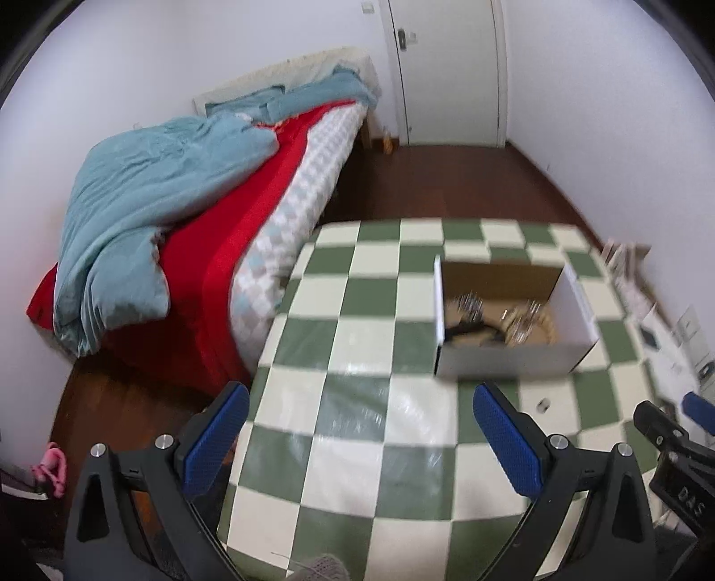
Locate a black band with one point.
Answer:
(469, 331)

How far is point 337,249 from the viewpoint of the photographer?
45.2 centimetres

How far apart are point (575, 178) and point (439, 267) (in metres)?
1.374

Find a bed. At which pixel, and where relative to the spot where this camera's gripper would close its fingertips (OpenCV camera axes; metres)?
(188, 215), offset (-0.395, -0.238, 0.389)

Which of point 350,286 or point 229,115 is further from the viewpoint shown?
point 229,115

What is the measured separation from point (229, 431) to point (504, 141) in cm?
252.2

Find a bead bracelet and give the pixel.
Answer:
(543, 326)

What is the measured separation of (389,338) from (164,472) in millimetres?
290

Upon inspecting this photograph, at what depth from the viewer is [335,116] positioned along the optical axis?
1.128m

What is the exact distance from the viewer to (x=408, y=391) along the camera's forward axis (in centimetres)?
27.8

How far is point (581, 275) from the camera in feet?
1.104

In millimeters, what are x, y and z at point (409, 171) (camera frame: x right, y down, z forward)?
(312, -835, 1584)

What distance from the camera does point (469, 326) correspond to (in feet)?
0.985

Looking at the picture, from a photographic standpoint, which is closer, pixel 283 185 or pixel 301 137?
pixel 283 185

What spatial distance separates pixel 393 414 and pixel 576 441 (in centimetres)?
21.2

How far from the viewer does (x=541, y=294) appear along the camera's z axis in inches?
12.22

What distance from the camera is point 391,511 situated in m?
0.198

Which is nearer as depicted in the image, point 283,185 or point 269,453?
point 269,453

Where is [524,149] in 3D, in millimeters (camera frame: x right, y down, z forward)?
(1202, -1117, 1503)

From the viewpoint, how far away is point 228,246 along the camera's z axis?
43.0 cm
